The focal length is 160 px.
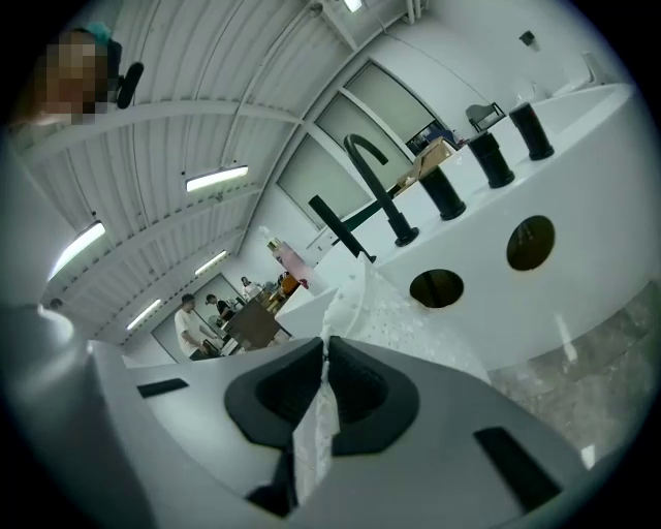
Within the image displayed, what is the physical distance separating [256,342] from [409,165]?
378.9cm

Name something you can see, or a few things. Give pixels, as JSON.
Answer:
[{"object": "mat", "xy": [404, 309]}]

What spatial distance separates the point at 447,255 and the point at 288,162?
4.19m

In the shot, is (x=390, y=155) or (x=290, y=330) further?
(x=390, y=155)

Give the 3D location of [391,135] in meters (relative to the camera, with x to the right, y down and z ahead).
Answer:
(1.098, -2.228, 2.245)

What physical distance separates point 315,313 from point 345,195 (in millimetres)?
3292

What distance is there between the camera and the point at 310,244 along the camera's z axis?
3.72m

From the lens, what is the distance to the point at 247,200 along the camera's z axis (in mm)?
4119

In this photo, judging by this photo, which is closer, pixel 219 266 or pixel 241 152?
pixel 241 152

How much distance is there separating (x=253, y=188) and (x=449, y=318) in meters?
4.47

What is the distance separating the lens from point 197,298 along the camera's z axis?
457.0 cm

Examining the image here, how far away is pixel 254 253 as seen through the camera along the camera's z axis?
18.243 ft

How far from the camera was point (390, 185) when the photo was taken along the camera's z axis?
2.85m

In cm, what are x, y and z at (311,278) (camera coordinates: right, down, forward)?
(-5.5, 5.1, 45.2)

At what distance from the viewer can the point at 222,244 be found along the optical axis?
4.37 meters

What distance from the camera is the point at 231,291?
16.941 feet

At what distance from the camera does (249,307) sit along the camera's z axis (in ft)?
6.16

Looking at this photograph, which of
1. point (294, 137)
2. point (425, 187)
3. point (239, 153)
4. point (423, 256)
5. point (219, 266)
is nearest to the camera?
point (425, 187)
